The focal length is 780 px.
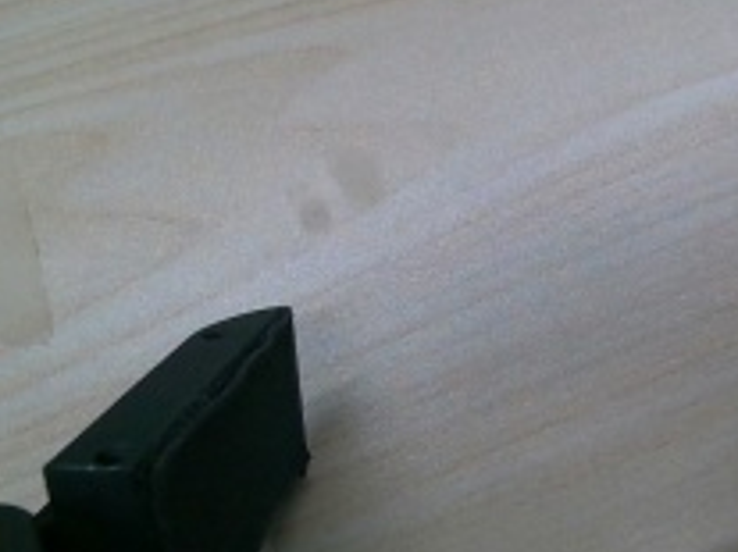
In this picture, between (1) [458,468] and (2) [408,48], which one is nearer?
(1) [458,468]

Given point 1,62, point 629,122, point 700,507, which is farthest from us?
point 1,62

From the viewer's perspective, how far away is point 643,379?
0.367ft

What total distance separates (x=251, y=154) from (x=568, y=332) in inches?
2.44

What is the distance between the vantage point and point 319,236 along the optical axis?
0.132 m

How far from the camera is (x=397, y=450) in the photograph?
11.7 cm

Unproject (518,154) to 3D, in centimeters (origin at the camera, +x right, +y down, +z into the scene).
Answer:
(2.6, -2.1, 13.0)

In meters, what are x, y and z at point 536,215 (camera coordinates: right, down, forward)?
(0.028, -0.010, 0.126)

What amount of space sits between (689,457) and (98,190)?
0.106 meters

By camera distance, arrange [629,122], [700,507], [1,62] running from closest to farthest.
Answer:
[700,507] < [629,122] < [1,62]

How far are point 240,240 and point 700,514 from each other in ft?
0.276

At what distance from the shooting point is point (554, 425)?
0.368 feet

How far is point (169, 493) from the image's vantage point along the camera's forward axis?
0.069m

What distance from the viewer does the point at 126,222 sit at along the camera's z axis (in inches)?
5.44

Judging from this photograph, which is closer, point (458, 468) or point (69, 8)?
point (458, 468)

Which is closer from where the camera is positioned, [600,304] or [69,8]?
[600,304]

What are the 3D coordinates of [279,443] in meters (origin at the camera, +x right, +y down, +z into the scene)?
(-0.010, 0.019, 0.091)

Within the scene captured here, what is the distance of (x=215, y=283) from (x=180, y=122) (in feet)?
0.102

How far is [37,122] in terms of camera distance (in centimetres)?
14.8

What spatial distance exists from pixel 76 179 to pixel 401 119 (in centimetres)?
5.5

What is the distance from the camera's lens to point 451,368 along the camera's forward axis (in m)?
0.119

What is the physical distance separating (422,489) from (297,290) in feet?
0.125

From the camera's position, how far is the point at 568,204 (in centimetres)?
12.5
